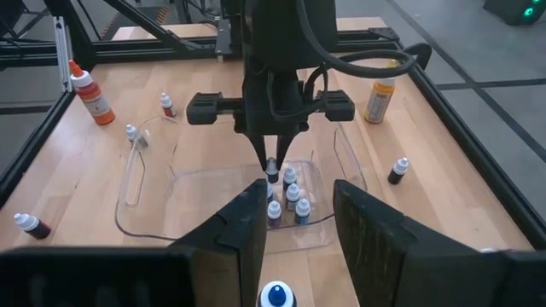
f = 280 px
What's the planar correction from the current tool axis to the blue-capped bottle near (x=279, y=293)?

left 0.6cm; down 13.3cm

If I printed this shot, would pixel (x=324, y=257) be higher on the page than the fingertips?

no

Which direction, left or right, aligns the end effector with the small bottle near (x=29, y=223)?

left

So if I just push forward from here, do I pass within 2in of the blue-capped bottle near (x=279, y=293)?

no

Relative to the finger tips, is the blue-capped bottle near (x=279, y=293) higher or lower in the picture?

lower

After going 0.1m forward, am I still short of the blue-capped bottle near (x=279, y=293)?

no

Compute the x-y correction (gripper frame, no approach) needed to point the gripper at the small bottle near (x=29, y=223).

left 31.4cm; down 14.4cm

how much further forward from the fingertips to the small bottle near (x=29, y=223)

19.1cm

